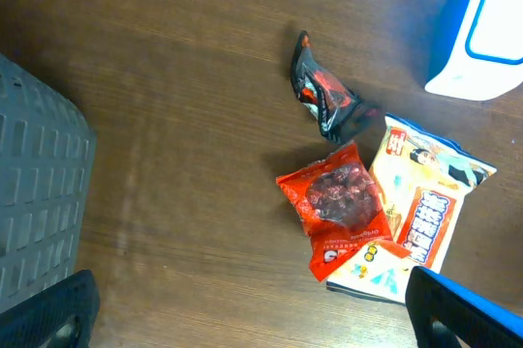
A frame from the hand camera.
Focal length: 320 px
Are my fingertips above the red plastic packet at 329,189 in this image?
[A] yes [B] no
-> [B]
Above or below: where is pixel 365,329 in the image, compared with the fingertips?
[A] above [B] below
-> [B]
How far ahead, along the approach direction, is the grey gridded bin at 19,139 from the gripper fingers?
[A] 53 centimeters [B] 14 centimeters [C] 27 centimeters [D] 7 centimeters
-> [B]
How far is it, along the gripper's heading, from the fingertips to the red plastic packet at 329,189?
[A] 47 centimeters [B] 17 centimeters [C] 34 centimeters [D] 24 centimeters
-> [D]
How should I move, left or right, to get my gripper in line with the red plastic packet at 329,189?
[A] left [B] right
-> [B]
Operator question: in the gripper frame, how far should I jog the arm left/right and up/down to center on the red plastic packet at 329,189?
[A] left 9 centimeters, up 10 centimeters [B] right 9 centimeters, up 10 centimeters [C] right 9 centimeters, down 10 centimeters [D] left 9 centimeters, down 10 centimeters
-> [C]
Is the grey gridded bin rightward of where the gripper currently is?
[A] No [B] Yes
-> [A]
